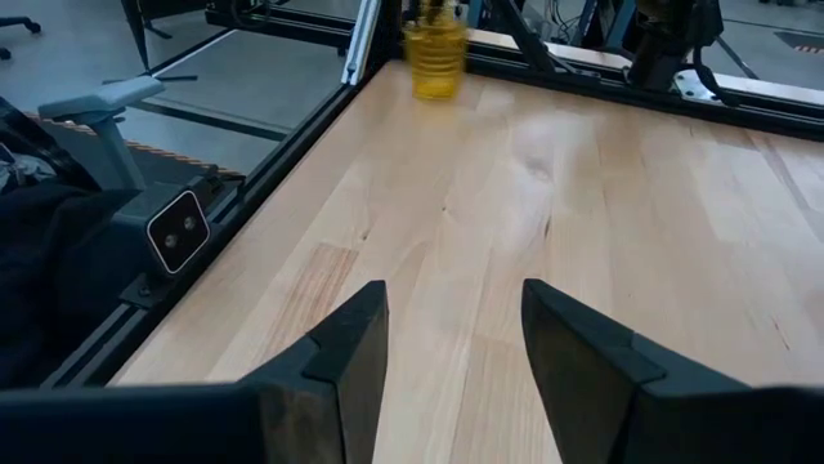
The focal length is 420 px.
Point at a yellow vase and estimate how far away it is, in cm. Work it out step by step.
Position in the image: (435, 40)
Endpoints: (406, 53), (465, 53)
Span in pixels = 465 - 406 = 59 px
Real span ≈ 6.9 cm
Depth = focal length × real span / span in pixels = 420 × 6.9 / 59 = 49.1 cm
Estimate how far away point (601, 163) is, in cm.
43.6
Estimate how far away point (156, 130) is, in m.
1.951
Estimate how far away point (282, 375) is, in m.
0.060
